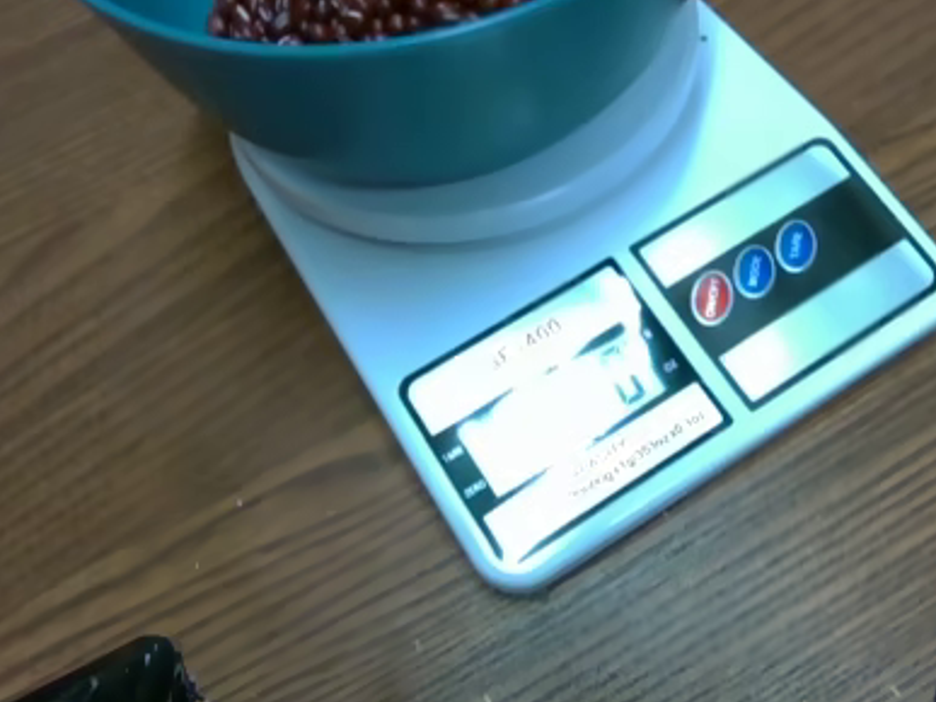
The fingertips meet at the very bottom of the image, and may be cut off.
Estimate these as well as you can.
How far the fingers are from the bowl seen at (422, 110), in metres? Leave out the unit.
0.118
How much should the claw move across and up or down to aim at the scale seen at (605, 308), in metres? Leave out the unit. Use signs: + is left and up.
-0.009, 0.003
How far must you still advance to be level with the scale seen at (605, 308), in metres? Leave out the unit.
0.130
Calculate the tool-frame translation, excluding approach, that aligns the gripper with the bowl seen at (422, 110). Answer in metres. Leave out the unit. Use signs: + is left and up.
0.031, 0.056
